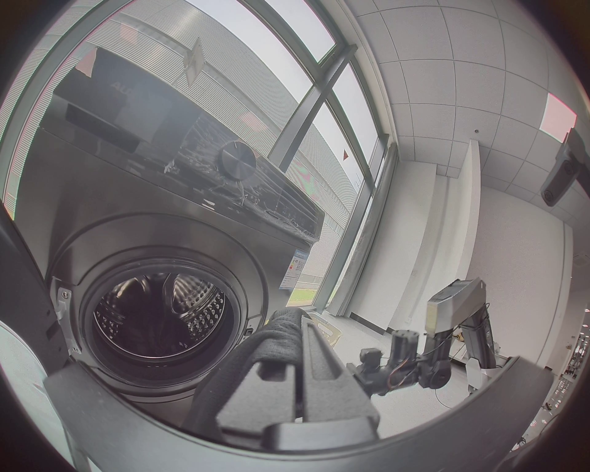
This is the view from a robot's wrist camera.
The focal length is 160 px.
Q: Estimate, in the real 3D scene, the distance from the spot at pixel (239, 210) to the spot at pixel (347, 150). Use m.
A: It's about 1.82 meters.
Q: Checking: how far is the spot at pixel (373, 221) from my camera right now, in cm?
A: It's roughly 216 centimeters from the lens.
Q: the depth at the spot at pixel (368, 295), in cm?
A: About 215 centimeters from the camera.
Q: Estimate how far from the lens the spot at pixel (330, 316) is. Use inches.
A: Somewhere near 82 inches.
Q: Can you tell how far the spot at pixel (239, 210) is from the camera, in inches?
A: Roughly 10 inches.
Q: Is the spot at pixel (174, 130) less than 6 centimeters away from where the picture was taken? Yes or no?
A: No
